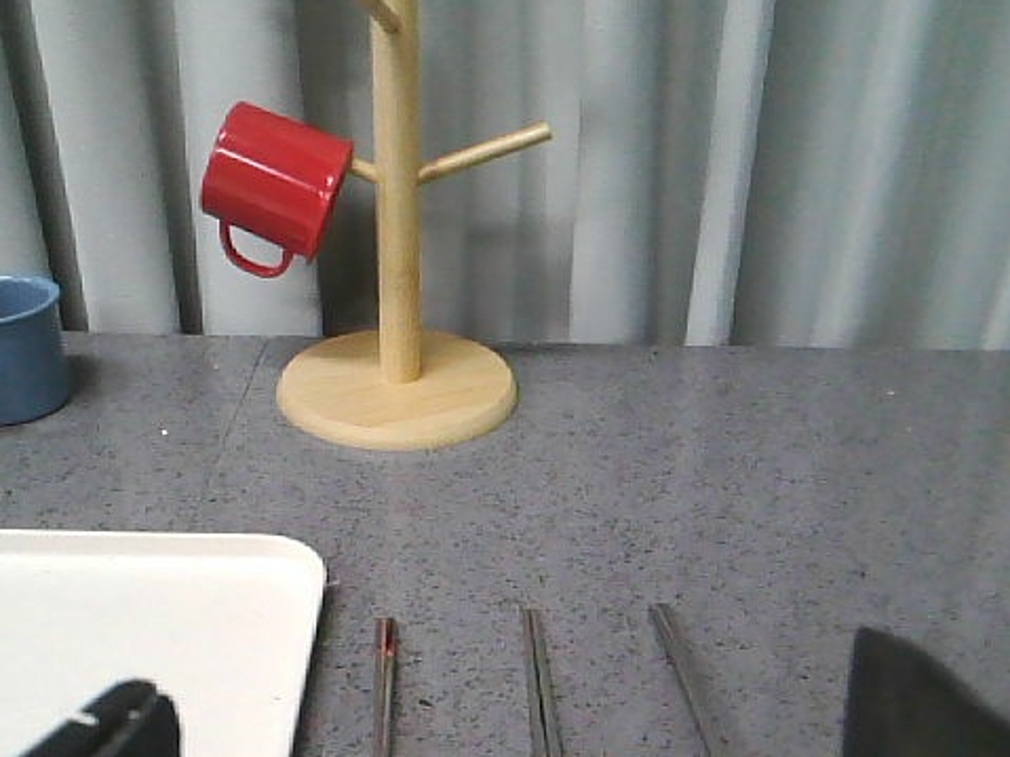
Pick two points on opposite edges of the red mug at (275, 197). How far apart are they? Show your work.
Real size: about 7.1 cm
Endpoints: (206, 171), (330, 218)
Apparent size = sqrt((330 - 206)^2 + (218 - 171)^2) = 133 px
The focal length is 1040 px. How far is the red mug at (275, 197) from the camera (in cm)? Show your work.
Depth = focal length * real size / apparent size = 1040 * 7.1 / 133 = 55.5 cm
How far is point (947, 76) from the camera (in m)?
0.664
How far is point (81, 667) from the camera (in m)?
0.431
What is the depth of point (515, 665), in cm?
44.5
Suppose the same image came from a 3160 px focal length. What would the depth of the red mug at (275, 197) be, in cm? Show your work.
Depth = focal length * real size / apparent size = 3160 * 7.1 / 133 = 168.7 cm
